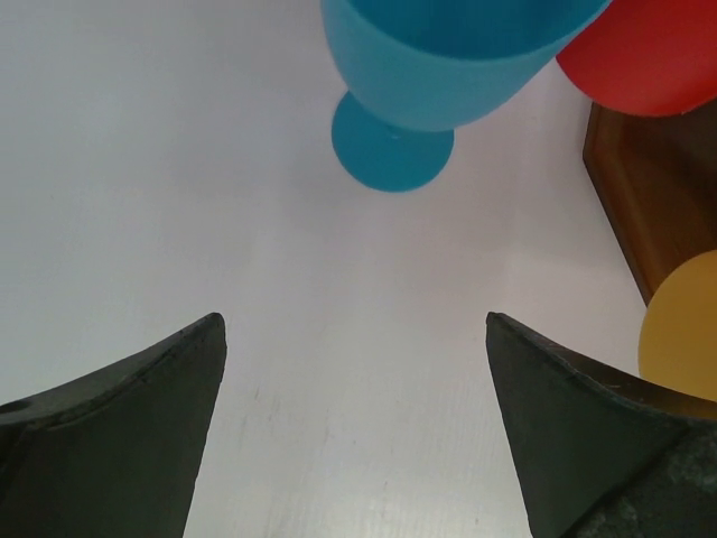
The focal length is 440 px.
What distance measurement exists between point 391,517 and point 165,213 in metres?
0.228

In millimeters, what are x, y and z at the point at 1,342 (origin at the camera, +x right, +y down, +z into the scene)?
(-214, 43, 256)

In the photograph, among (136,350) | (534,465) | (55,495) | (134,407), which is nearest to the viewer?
(55,495)

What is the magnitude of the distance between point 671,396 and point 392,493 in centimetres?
21.7

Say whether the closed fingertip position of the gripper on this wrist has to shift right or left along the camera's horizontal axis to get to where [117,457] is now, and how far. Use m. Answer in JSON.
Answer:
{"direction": "left", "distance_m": 0.044}

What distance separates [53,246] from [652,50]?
308mm

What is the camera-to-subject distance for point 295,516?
0.845ft

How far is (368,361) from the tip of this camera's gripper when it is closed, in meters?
0.120

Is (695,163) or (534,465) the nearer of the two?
(534,465)

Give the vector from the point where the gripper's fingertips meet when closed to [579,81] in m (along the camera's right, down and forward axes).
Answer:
(0.083, -0.089, 0.011)

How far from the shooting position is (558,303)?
0.882ft

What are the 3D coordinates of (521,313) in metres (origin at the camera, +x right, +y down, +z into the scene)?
(0.098, 0.027, 0.268)

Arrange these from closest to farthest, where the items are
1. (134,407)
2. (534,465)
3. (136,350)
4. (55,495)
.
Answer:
(55,495) → (134,407) → (534,465) → (136,350)

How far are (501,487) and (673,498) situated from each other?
0.740ft

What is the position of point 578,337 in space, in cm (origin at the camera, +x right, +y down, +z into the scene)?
(13.4, 4.2, 26.8)

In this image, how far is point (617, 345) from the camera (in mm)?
269

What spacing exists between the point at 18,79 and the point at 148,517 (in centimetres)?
29.1

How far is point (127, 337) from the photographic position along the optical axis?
259 mm

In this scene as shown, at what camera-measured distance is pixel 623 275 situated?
271 millimetres

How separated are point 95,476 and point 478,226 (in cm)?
23.6

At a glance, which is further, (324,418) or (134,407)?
(324,418)

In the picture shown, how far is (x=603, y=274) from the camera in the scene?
0.271 m

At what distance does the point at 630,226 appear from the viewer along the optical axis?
0.872 ft

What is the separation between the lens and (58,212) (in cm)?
26.1

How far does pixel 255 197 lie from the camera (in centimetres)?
26.6

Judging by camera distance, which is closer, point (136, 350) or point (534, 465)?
point (534, 465)

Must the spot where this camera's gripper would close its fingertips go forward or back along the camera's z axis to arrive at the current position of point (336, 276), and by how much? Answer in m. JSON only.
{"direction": "forward", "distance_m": 0.116}
